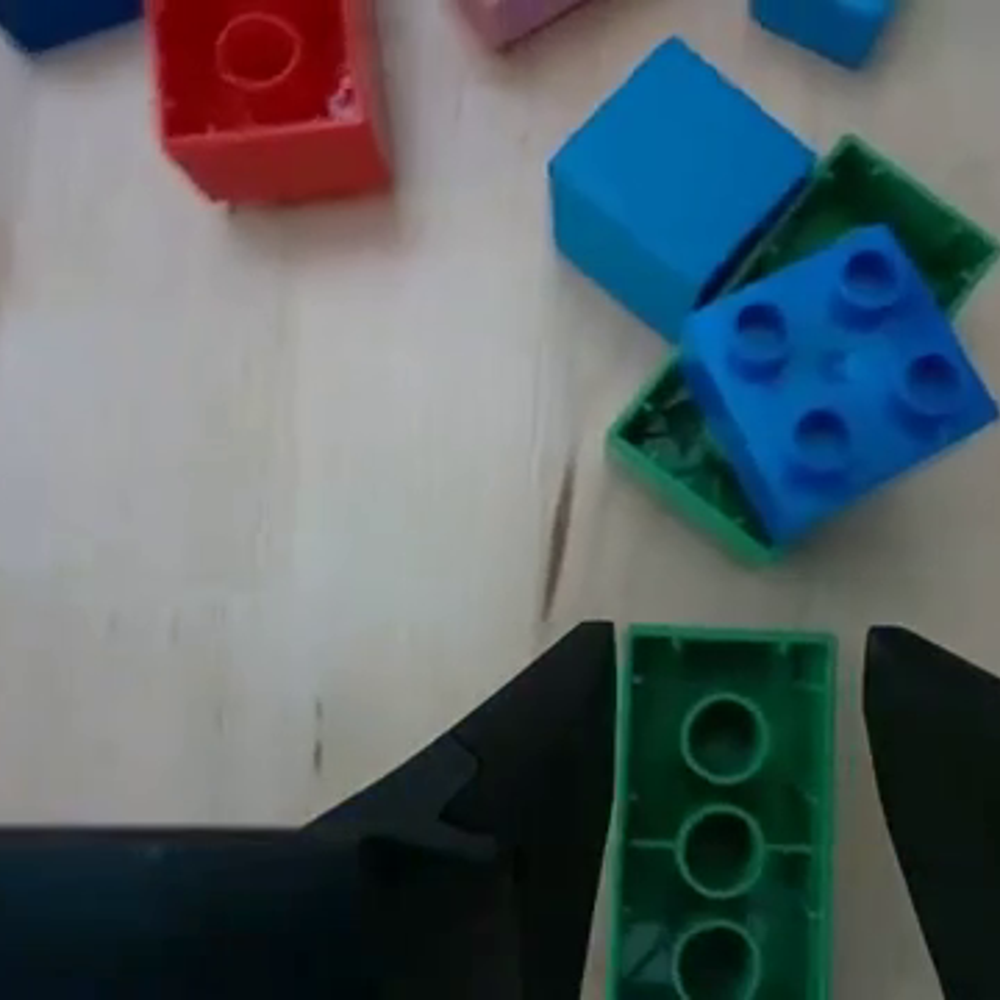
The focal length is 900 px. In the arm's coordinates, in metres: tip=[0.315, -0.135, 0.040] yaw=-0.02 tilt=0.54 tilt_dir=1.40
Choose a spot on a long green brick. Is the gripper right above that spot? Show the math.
Long green brick: pixel (720, 806)
Going straight down, the gripper lands at: (688, 667)
Gap right in the image ≈ 0.003 m
Gap up in the image ≈ -0.020 m
Image right, in the arm's axes = (cos(yaw), sin(yaw)) = (cos(-0.02), sin(-0.02)) = (1.000, -0.020)
Image up, in the arm's axes = (-sin(yaw), cos(yaw)) = (0.020, 1.000)
Move = gap right * image right + gap up * image up = 0.003 * (1.000, -0.020) + (-0.020) * (0.020, 1.000) = (0.003, -0.020) m
New position = tip + move = (0.315, -0.135) + (0.003, -0.020) = (0.318, -0.155) m
Distance to move = sqrt(0.003^2 + (-0.020)^2) = 0.02022 m
Lined up (within 0.02 m)? 0.02022 >= 0.02, so no
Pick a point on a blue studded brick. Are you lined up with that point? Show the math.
Blue studded brick: pixel (840, 376)
Going straight down, the gripper lands at: (688, 667)
Gap right in the image ≈ 0.016 m
Gap up in the image ≈ 0.036 m
Image right, in the arm's axes = (cos(yaw), sin(yaw)) = (cos(-0.02), sin(-0.02)) = (1.000, -0.020)
Image up, in the arm's axes = (-sin(yaw), cos(yaw)) = (0.020, 1.000)
Move = gap right * image right + gap up * image up = 0.016 * (1.000, -0.020) + 0.036 * (0.020, 1.000) = (0.017, 0.036) m
New position = tip + move = (0.315, -0.135) + (0.017, 0.036) = (0.332, -0.099) m
Distance to move = sqrt(0.017^2 + 0.036^2) = 0.040 m
Lined up (within 0.02 m)? 0.040 >= 0.02, so no
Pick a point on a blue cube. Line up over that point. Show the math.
Blue cube: pixel (670, 212)
Going straight down, the gripper lands at: (688, 667)
Gap right in the image ≈ -0.004 m
Gap up in the image ≈ 0.066 m
Image right, in the arm's axes = (cos(yaw), sin(yaw)) = (cos(-0.02), sin(-0.02)) = (1.000, -0.020)
Image up, in the arm's axes = (-sin(yaw), cos(yaw)) = (0.020, 1.000)
Move = gap right * image right + gap up * image up = -0.004 * (1.000, -0.020) + 0.066 * (0.020, 1.000) = (-0.003, 0.066) m
New position = tip + move = (0.315, -0.135) + (-0.003, 0.066) = (0.312, -0.069) m
Distance to move = sqrt((-0.003)^2 + 0.066^2) = 0.066 m
Already lined up (within 0.02 m)? 0.066 >= 0.02, so no
